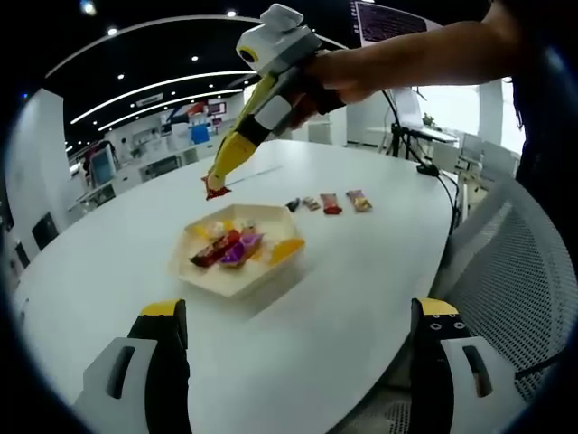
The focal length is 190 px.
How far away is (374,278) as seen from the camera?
229 millimetres

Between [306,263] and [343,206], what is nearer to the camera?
[306,263]

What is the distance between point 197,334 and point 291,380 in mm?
116

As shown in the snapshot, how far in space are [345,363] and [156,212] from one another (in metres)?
0.57

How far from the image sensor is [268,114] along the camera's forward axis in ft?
0.51

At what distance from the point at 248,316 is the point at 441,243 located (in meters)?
0.33

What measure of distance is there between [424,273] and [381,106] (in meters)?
5.12

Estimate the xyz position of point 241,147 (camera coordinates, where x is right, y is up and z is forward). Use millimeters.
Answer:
(-52, 68, 167)

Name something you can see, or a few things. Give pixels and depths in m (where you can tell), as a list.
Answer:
- mesh chair (515,262)
- white table (361,271): 0.242 m
- red snack packet (215,193)
- hexagonal beige container (255,275)

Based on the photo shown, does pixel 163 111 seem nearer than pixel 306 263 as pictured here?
No

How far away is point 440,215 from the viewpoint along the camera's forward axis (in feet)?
1.11

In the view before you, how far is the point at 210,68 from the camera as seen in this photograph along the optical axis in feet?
11.99

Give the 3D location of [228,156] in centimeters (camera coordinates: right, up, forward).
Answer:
(-6.5, 6.0, 16.8)

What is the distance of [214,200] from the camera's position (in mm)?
478

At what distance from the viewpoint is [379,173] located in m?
0.58

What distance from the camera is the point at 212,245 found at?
11.03 inches

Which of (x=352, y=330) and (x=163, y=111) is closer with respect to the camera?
(x=352, y=330)

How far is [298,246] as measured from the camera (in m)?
0.24
